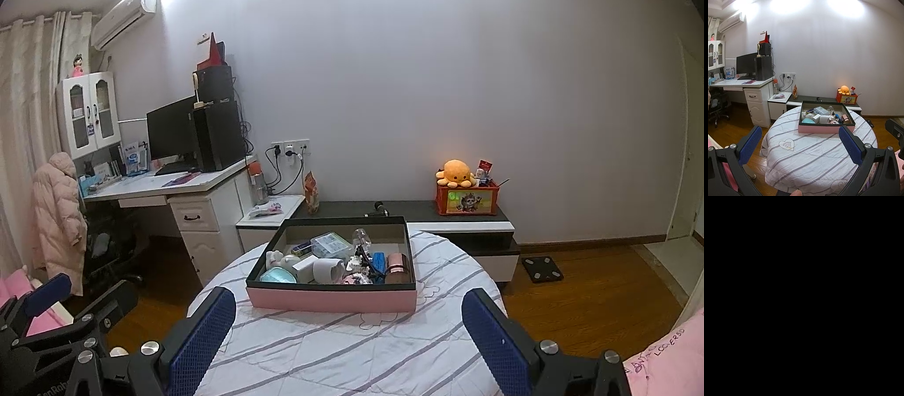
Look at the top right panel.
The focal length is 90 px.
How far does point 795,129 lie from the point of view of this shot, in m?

About 0.435 m.

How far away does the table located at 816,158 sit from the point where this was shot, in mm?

About 287 mm.

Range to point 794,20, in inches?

About 45.6 in.

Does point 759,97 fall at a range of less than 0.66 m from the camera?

Nope.

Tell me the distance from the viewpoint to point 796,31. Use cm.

About 123.9 cm.

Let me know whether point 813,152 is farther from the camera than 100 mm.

Yep.

